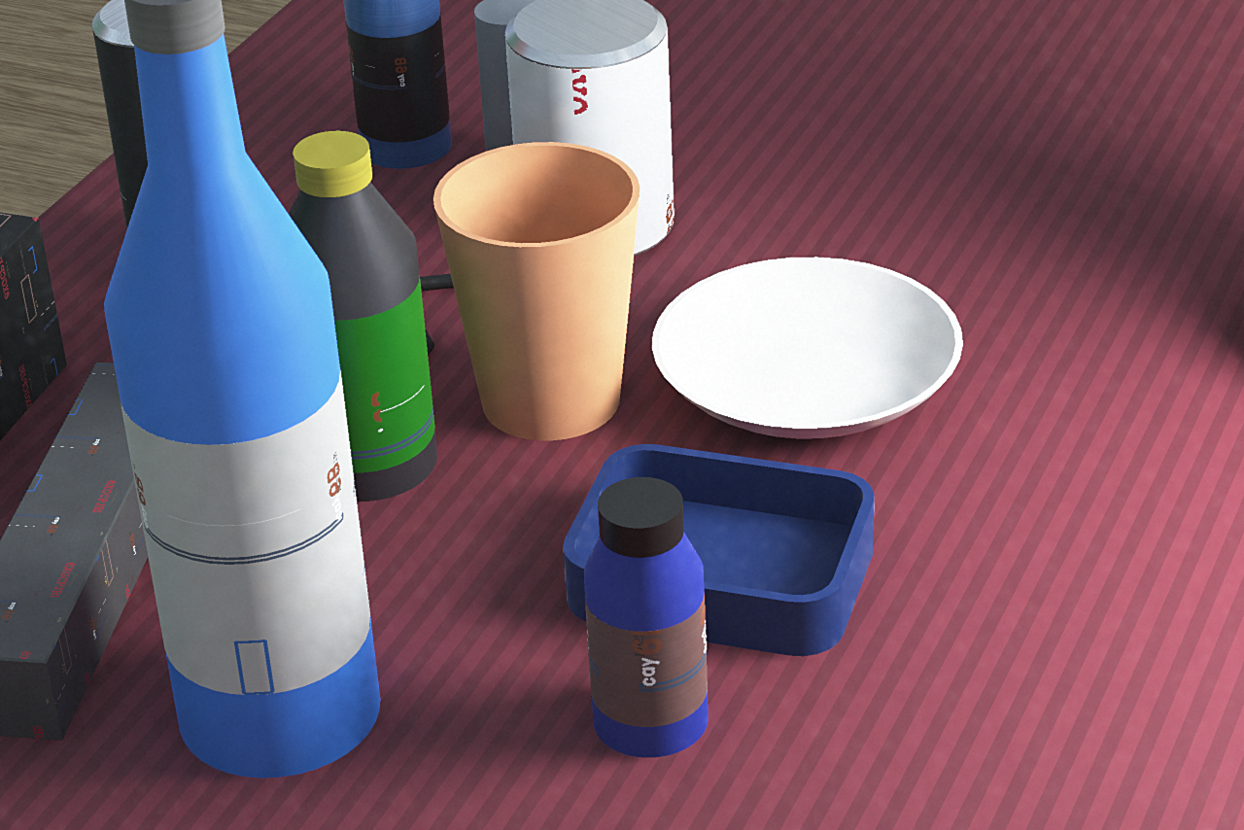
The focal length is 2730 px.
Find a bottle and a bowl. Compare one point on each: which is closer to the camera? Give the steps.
Bottle: at (645, 622), depth: about 96.1 cm
Bowl: at (807, 346), depth: about 120.8 cm
Depths: 96.1 < 120.8
Closer: bottle
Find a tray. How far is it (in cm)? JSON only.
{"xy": [752, 543], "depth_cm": 109.5}
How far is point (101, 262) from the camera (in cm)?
130.0
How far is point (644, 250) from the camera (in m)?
1.280
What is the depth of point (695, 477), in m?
1.111
